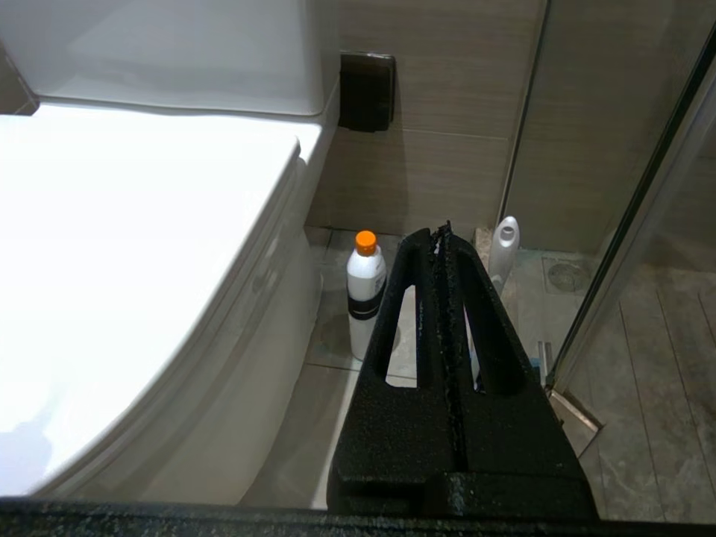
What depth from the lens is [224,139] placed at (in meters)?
0.589

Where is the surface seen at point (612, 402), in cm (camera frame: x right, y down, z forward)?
(43.5, 22.8, 78.2)

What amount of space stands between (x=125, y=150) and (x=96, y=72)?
161 millimetres

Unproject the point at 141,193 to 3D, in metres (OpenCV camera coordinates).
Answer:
(-0.228, -0.079, 0.522)

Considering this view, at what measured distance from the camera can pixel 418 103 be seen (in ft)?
2.865

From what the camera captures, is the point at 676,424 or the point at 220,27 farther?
the point at 676,424

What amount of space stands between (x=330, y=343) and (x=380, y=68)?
508mm

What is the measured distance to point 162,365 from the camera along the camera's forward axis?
0.386 m

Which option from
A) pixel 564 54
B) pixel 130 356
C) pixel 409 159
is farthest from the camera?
pixel 409 159

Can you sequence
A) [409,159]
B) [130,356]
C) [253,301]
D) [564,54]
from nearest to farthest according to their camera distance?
[130,356]
[253,301]
[564,54]
[409,159]

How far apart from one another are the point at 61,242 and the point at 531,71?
68.6 centimetres

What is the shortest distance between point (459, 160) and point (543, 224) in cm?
20.9

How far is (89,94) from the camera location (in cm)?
68.8

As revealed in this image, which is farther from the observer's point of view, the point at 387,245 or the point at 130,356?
the point at 387,245

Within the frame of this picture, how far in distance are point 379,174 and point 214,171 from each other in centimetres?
51.2

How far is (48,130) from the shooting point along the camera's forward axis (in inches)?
23.91

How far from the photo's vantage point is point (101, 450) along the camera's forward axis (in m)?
0.355

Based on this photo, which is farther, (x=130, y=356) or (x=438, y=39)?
(x=438, y=39)

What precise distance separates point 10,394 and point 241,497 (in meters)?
0.436

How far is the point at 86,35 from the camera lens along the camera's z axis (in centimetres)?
61.7

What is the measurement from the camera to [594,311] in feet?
1.226

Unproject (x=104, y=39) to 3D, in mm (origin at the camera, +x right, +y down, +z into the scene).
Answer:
(-317, -287, 618)

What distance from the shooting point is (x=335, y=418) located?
827mm
